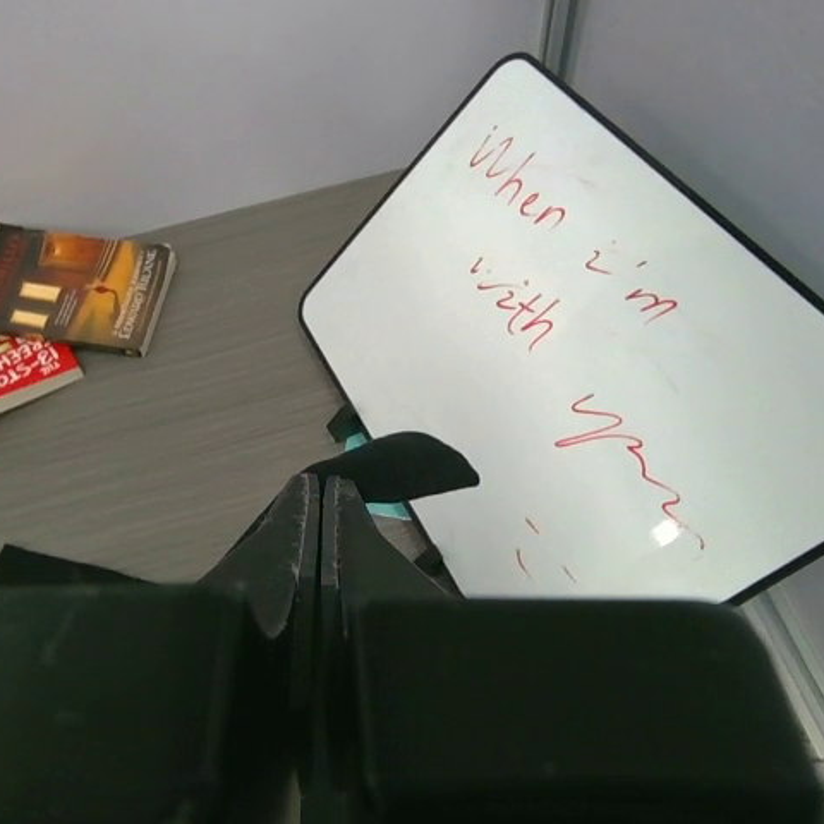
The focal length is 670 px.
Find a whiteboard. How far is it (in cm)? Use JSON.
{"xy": [663, 412], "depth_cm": 41.6}
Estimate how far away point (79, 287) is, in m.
0.694
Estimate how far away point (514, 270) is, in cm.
49.8
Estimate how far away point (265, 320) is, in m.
0.681
